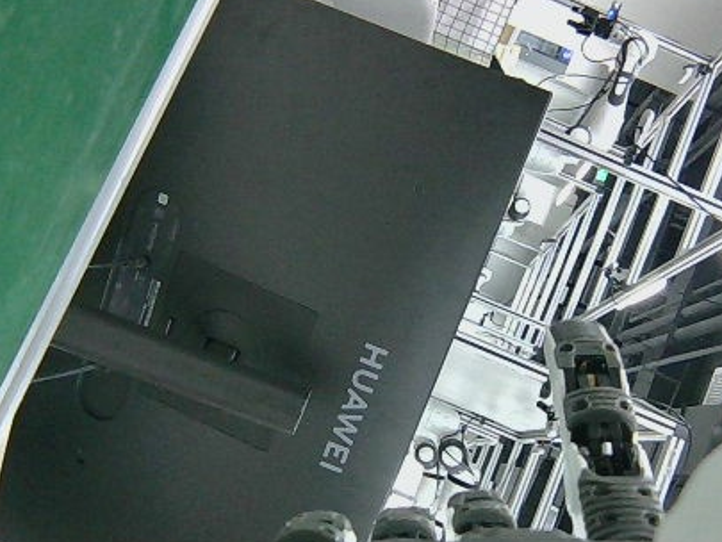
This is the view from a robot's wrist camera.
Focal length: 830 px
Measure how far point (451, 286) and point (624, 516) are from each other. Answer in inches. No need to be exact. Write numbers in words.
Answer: seventeen inches
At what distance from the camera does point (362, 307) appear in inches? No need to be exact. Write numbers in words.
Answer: twenty-four inches
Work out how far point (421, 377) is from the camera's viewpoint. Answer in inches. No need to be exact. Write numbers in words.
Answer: twenty-four inches
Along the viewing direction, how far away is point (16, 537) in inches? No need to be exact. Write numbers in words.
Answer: twenty-eight inches
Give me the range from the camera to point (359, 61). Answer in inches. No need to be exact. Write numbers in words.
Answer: twenty-four inches
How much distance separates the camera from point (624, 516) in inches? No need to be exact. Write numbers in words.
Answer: seven inches
